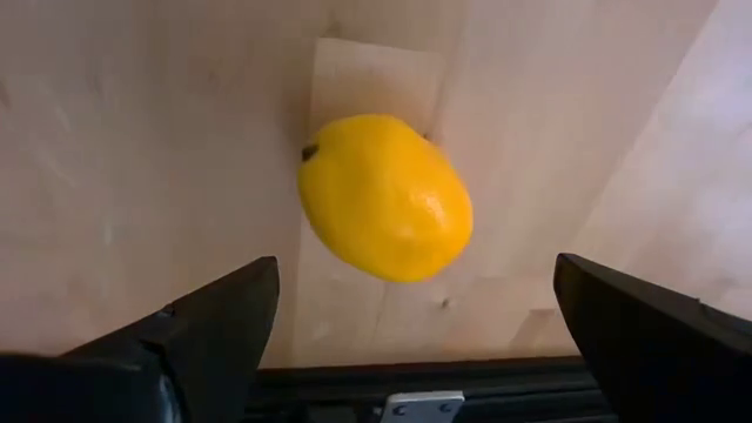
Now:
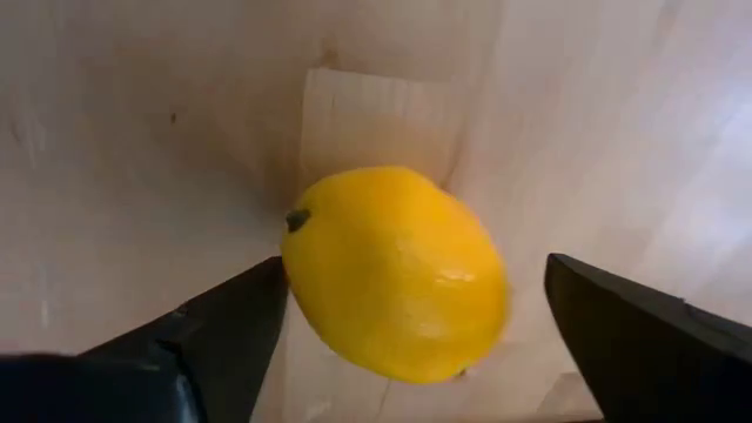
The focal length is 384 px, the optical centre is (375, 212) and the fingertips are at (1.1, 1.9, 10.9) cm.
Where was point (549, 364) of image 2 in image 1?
[520, 300]
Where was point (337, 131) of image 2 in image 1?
[341, 85]
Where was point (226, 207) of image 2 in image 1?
[253, 141]
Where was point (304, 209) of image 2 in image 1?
[315, 145]
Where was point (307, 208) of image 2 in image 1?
[317, 144]
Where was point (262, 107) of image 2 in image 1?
[282, 65]
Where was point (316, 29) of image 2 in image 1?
[325, 6]
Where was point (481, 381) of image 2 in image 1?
[460, 311]
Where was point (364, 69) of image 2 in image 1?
[363, 39]
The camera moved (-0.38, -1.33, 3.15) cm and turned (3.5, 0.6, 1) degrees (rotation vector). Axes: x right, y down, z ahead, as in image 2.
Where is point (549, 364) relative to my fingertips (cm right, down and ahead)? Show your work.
In image 1: (520, 300)
Lens distortion: small
Without the rotation = (520, 300) rotated by (-3.5, -0.6, -1) degrees = (519, 322)
Shift in y = 322 − 364 = -42 px
Pixels from centre = 322 − 212 = 110 px
Depth = (focal length × move down − pixels from centre × move ahead) ÷ shift = (384 × (-1.33) − 110 × 3.15) ÷ (-42) = (-510.72 − 346.5) ÷ (-42) = -857.22 ÷ (-42) = 20.4 cm
Right of the camera = (x − centre x) × depth ÷ focal length = (549 − 375) × 20.4 ÷ 384 = 9.2 cm
Down from the camera = (y − centre y) × depth ÷ focal length = (364 − 212) × 20.4 ÷ 384 = 8.1 cm
From the fingertips = (right, down, depth) − fingertips = (9.2, 8.1, 20.4) − (1.1, 1.9, 10.9) = (8.1, 6.2, 9.5) cm
Between the fingers? no
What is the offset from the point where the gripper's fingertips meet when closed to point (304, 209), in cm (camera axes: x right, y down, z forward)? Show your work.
In image 1: (315, 145)
Lens distortion: small
Without the rotation = (315, 145) rotated by (-3.5, -0.6, -1) degrees = (310, 170)
Shift in y = 170 − 209 = -39 px
Pixels from centre = 170 − 212 = -42 px
Depth = (focal length × move down − pixels from centre × move ahead) ÷ shift = (384 × (-1.33) − (-42) × 3.15) ÷ (-39) = (-510.72 − (-132.3)) ÷ (-39) = -378.42 ÷ (-39) = 9.7 cm
Right of the camera = (x − centre x) × depth ÷ focal length = (304 − 375) × 9.7 ÷ 384 = -1.8 cm
Down from the camera = (y − centre y) × depth ÷ focal length = (209 − 212) × 9.7 ÷ 384 = -0.1 cm
From the fingertips = (right, down, depth) − fingertips = (-1.8, -0.1, 9.7) − (1.1, 1.9, 10.9) = (-2.9, -2.0, -1.2) cm
Between the fingers? no
